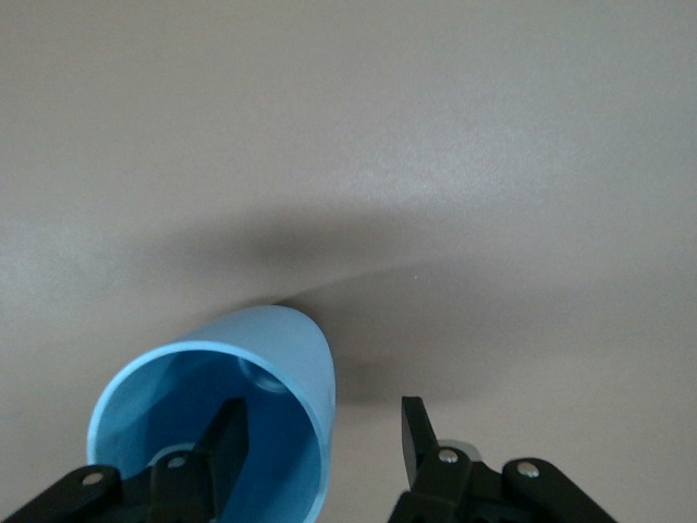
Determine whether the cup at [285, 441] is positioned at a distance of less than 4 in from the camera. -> no
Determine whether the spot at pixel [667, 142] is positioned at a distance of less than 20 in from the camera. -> yes
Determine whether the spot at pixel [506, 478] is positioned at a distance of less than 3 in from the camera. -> no
